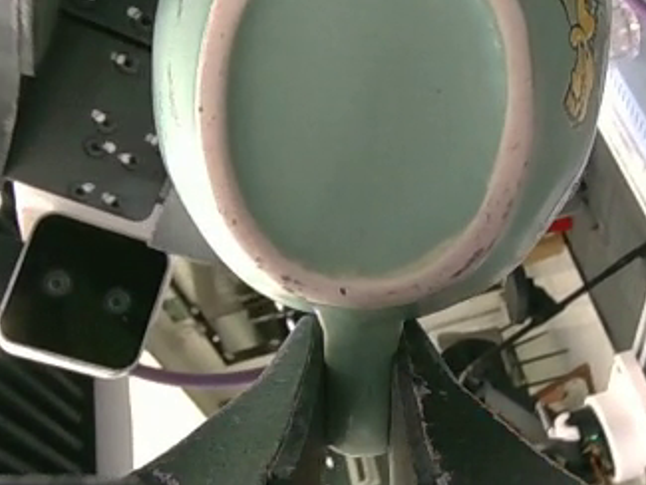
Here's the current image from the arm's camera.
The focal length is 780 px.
Weighing the spot at pixel (227,193) against the spot at pixel (118,462) for camera distance, the nearer is the spot at pixel (227,193).
The spot at pixel (122,410) appears at a camera distance of 394 cm.
As for the spot at pixel (313,231) and the spot at pixel (420,464), the farther away is the spot at pixel (313,231).
Seen from the camera, the spot at pixel (495,68) lies at a depth of 9 cm.
